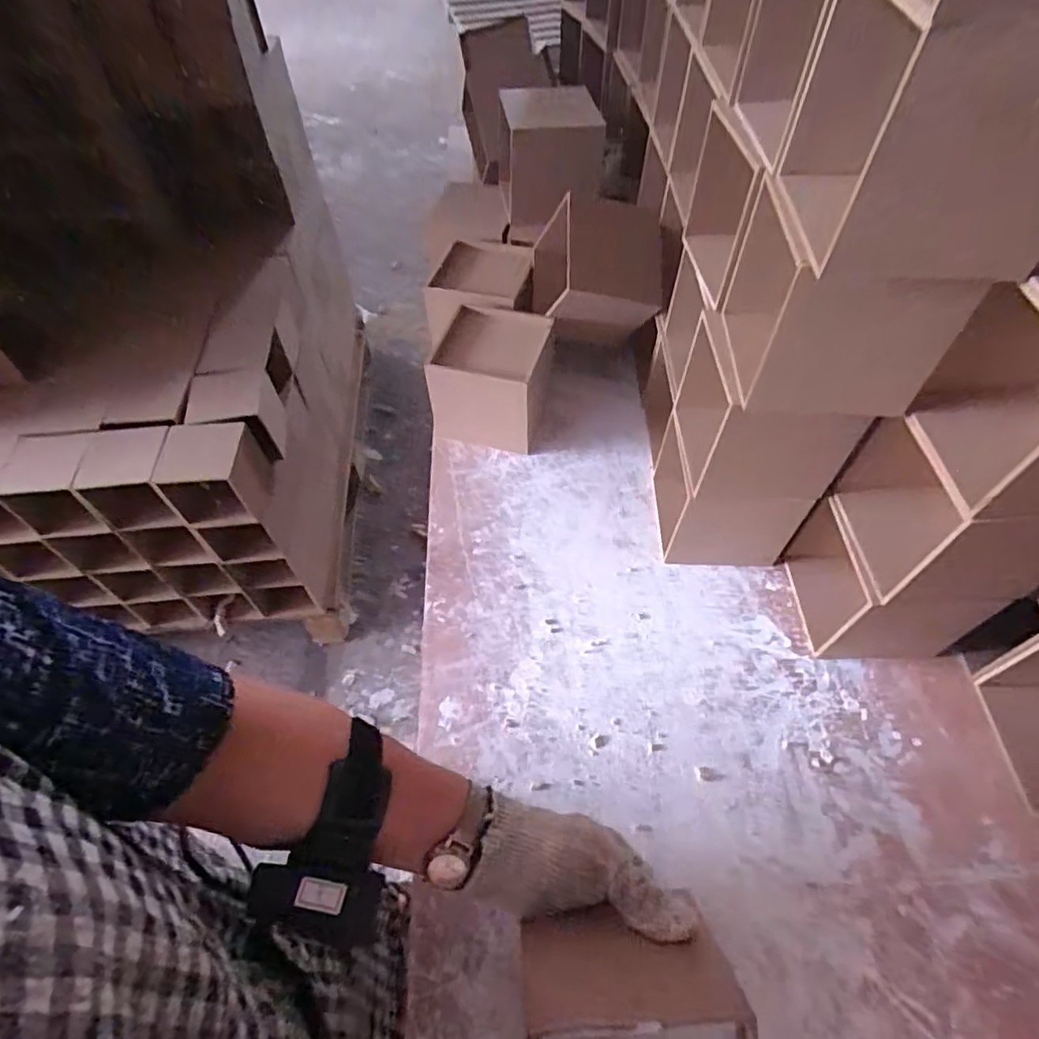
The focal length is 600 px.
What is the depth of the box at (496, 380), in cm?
67.3
